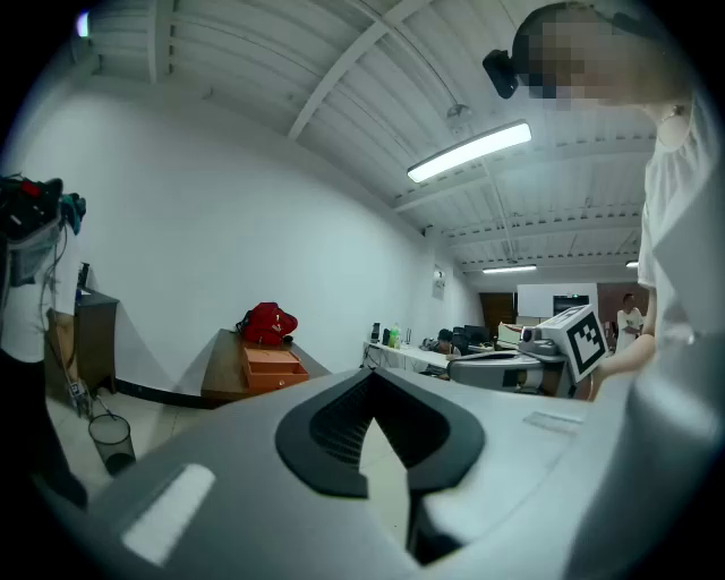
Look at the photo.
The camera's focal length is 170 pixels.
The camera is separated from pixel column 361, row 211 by 202 cm.
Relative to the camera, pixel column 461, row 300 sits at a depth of 405 cm.
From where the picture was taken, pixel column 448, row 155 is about 114 cm away.
